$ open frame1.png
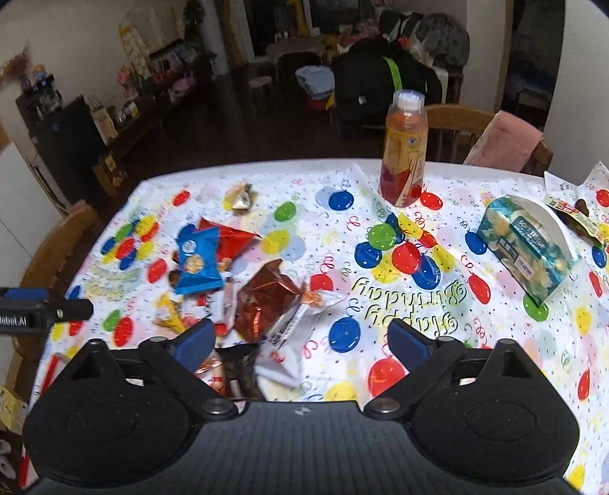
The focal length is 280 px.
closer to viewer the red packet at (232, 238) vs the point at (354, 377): The point at (354, 377)
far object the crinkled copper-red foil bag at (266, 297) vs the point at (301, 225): The point at (301, 225)
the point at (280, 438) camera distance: 0.047 meters
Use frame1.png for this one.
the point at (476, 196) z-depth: 0.446 meters
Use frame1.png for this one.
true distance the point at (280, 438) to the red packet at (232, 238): 0.371 meters
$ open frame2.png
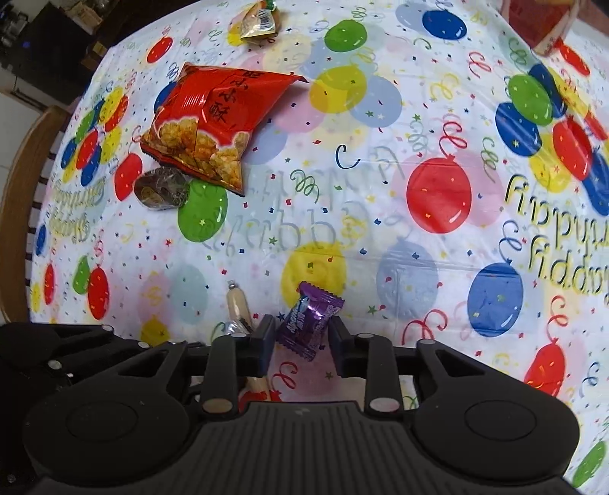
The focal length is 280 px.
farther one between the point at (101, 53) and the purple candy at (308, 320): The point at (101, 53)
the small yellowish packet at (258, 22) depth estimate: 0.184 meters
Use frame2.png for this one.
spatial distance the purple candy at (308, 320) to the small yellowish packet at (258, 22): 0.242 meters
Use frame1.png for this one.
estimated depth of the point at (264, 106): 2.558 meters
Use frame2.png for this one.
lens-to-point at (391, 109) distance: 0.174 meters
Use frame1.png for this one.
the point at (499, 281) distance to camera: 0.335 meters
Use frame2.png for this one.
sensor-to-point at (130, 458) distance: 0.035 meters
